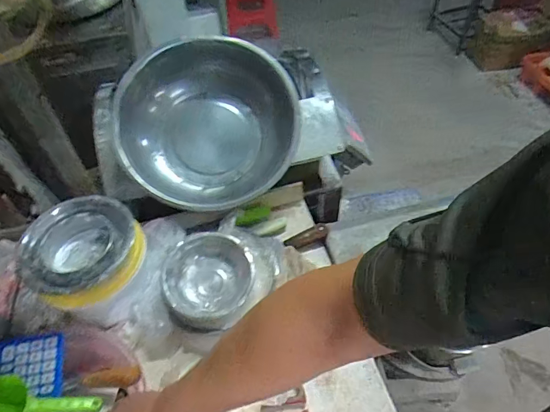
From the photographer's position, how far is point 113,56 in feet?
3.974

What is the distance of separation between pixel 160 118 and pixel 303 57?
0.456 metres

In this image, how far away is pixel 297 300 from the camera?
0.393m

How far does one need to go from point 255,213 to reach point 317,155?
231 mm

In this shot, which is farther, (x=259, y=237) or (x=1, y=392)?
(x=259, y=237)

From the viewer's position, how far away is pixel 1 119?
1.175m

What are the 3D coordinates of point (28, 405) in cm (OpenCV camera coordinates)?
(-33.2, 26.9, 55.2)

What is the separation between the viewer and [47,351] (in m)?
0.621

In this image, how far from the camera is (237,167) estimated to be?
0.958 m

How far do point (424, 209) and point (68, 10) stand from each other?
1078 mm

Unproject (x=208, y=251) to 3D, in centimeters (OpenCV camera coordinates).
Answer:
(-12.5, 8.6, 77.7)

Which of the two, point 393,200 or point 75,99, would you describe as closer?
point 75,99

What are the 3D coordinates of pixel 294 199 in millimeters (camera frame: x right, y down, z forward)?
(45, -16, 957)

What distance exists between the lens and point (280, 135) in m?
0.944

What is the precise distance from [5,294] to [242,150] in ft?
1.786

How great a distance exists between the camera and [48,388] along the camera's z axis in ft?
1.957

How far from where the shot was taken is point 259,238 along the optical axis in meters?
0.829

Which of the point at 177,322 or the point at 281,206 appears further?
the point at 281,206

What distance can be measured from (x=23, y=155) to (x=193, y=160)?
0.677 metres

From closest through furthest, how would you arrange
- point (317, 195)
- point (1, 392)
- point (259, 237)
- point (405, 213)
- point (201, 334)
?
point (1, 392) < point (201, 334) < point (259, 237) < point (405, 213) < point (317, 195)

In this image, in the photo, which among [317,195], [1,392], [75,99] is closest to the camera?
[1,392]

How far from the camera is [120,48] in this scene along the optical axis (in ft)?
3.932

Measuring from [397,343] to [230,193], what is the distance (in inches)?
26.37
